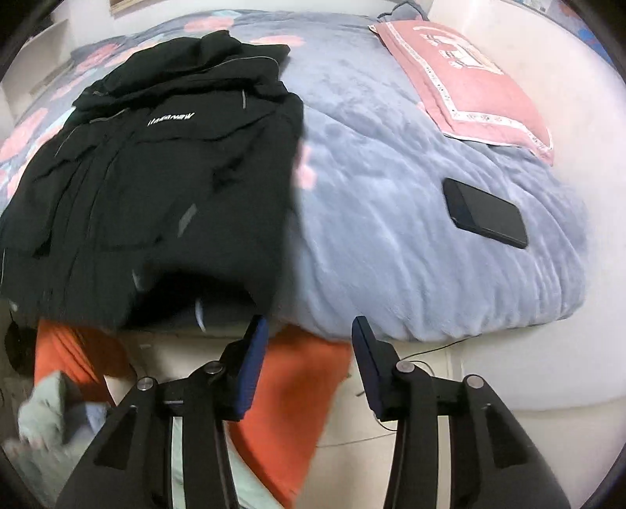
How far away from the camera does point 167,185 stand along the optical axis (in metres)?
0.182

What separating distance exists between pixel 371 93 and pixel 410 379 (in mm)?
448

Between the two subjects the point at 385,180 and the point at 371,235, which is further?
the point at 385,180

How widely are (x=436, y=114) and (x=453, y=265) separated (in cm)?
32.5

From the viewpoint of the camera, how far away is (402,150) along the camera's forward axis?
0.287 m

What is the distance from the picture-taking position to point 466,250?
0.221 metres

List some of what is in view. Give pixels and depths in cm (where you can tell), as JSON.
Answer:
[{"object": "pink pillow", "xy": [469, 86], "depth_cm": 32.1}, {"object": "black phone", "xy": [485, 212]}]

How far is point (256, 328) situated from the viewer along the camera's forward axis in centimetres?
10.3

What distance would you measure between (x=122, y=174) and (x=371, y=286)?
0.272 m

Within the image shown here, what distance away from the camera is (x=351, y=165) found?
0.255 metres

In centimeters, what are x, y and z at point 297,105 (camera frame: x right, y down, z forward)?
(-1.8, -19.7, 26.2)

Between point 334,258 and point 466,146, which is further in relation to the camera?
point 466,146

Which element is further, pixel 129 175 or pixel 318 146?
pixel 318 146

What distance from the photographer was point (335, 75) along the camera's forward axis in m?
0.367

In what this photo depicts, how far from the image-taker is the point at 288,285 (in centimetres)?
19.5

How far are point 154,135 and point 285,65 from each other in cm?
32.3

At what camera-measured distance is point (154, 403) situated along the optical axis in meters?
0.055

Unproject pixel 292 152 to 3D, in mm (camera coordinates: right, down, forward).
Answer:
(-20, -111, 230)
